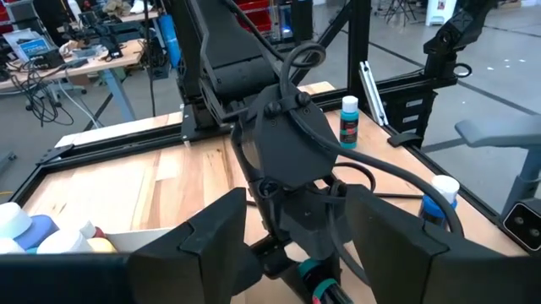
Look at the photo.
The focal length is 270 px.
Input: Please report the offset of the teal paint bottle from the fingertips as a signed x, y, z triple in centimeters along the camera axes x forward, y right, z down.
Output: 37.4, 12.7, -11.2
